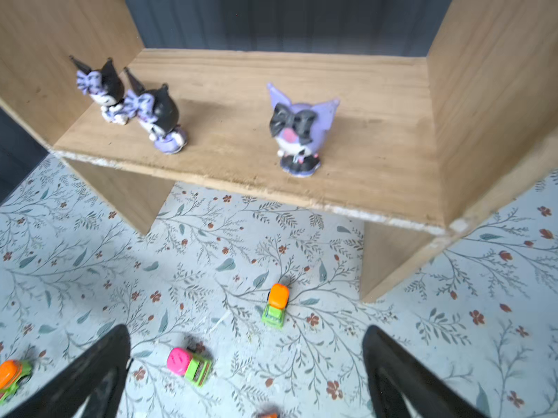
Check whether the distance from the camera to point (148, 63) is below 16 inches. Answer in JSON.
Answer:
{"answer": true}
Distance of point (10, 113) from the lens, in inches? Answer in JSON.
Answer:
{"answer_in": 7.5}
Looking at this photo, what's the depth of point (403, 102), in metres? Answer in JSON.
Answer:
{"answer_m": 0.239}
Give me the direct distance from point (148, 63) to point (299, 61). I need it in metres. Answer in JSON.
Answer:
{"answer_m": 0.207}
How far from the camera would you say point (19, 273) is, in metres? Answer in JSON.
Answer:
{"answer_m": 0.370}
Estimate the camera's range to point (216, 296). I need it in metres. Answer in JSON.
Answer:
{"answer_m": 0.357}
